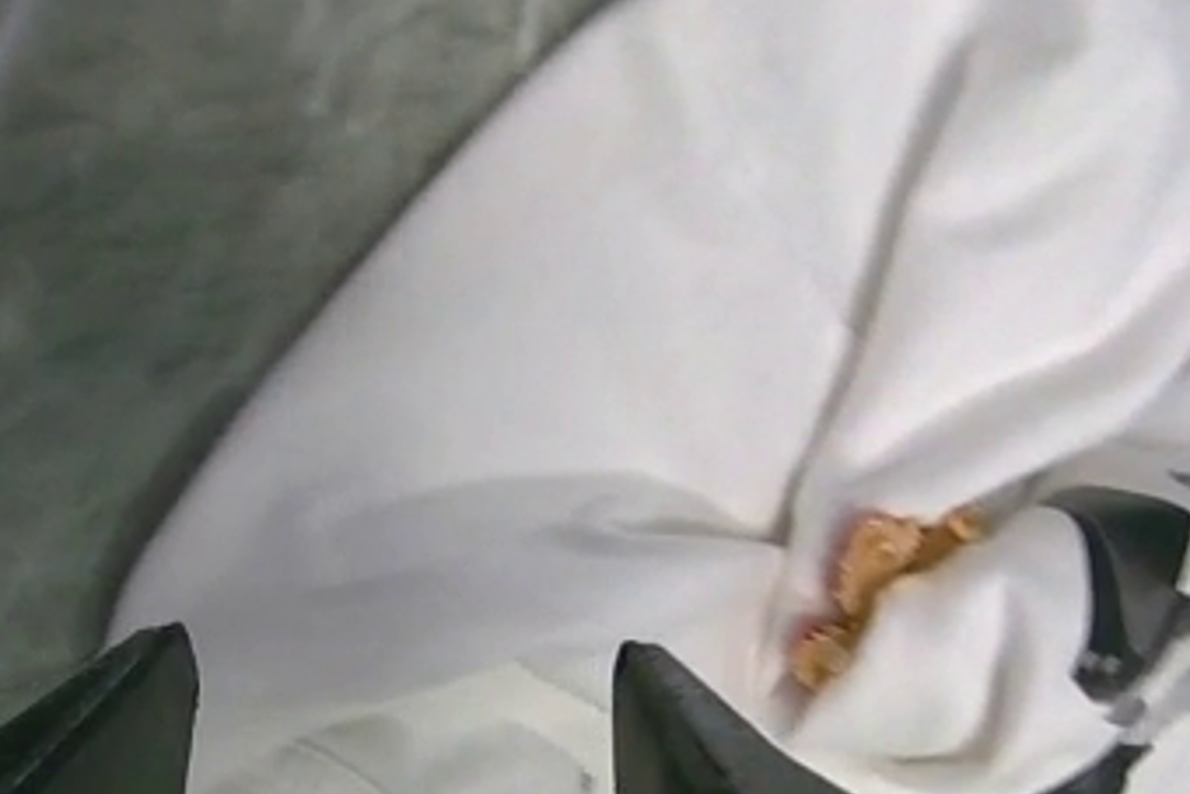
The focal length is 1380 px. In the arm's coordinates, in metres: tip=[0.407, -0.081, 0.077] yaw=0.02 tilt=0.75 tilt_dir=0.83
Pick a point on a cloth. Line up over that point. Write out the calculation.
Cloth: at (1062, 194)
Going straight down, the gripper lands at: (195, 500)
Error right in the picture ~ 0.161 m
Error up in the picture ~ 0.035 m
Picture right, in the arm's axes = (cos(yaw), sin(yaw)) = (cos(0.02), sin(0.02)) = (1.000, 0.020)
Picture up, in the arm's axes = (-sin(yaw), cos(yaw)) = (-0.020, 1.000)
Move = error right * picture right + error up * picture up = 0.161 * (1.000, 0.020) + 0.035 * (-0.020, 1.000) = (0.160, 0.038) m
Goal = tip + move = (0.407, -0.081) + (0.160, 0.038) = (0.567, -0.043) m
Length of the move = sqrt(0.160**2 + 0.038**2) = 0.164 m
Lined up already (within 0.02 m)? 0.164 >= 0.02, so no
